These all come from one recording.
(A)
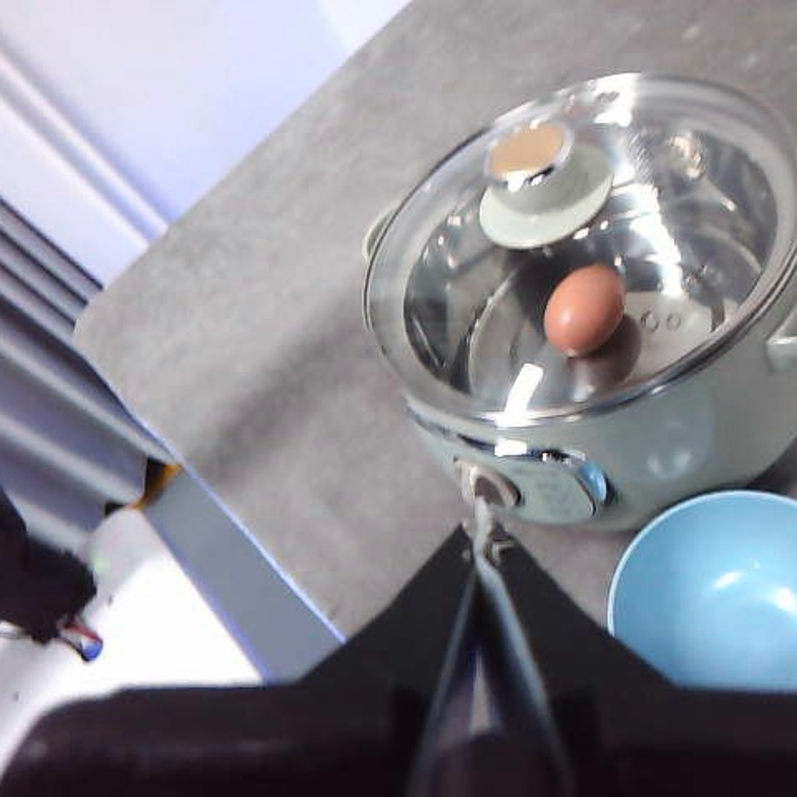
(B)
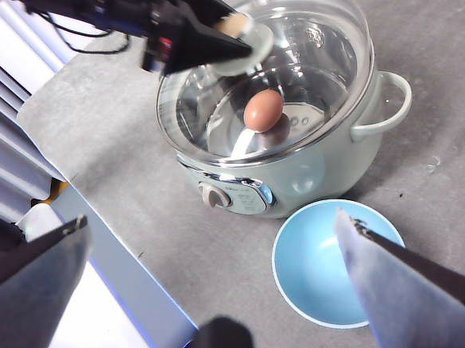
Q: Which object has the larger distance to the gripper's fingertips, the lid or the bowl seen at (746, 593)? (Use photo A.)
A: lid
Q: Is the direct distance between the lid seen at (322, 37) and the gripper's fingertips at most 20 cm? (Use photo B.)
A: No.
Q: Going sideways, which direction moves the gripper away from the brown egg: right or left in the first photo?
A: left
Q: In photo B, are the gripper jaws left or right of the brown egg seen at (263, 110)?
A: left
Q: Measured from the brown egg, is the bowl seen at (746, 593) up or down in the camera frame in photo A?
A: down
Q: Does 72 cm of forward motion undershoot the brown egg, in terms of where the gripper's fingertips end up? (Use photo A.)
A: No.
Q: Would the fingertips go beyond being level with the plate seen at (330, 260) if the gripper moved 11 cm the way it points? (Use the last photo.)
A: No.
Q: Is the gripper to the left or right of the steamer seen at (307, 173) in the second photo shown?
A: left
